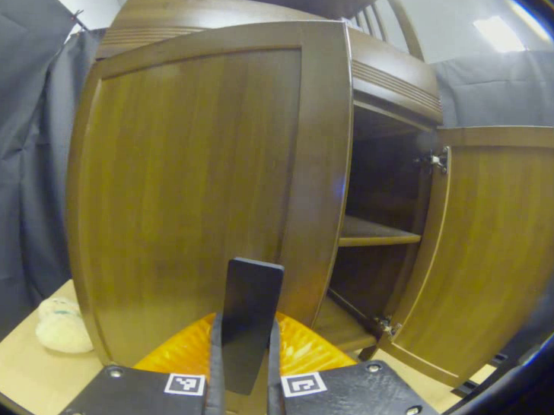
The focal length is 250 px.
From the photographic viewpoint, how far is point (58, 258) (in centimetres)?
62.1

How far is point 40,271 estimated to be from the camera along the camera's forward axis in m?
0.58

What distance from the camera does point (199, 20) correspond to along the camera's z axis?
11.8 centimetres

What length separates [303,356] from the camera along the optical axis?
7.6 centimetres

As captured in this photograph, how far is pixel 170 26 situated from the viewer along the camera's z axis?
0.366 ft

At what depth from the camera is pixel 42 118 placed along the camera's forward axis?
20.14 inches

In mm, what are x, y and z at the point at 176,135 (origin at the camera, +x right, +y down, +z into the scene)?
(-55, -46, 121)

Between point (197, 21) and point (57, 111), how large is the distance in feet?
2.90

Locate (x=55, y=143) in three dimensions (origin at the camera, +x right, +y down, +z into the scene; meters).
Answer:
(-0.778, -0.256, 0.571)

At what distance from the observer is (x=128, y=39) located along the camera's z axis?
10.3cm

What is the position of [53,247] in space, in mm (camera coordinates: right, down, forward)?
(-815, 191, 610)

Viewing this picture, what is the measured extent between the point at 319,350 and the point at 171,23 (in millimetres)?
229

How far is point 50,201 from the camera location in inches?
23.36

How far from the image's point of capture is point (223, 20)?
0.409 feet
